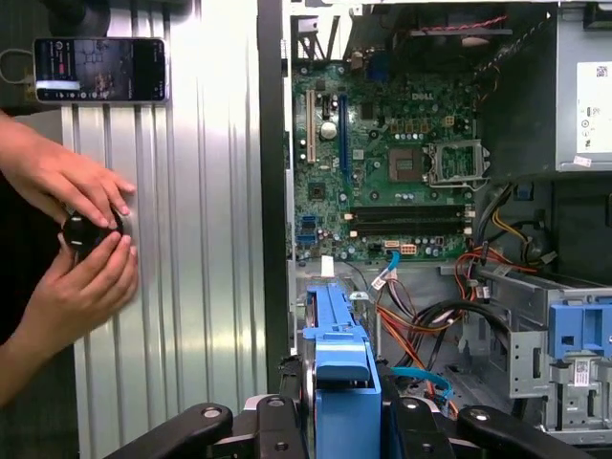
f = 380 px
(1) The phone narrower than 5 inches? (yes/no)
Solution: Yes
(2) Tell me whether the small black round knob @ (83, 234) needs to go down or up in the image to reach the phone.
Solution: up
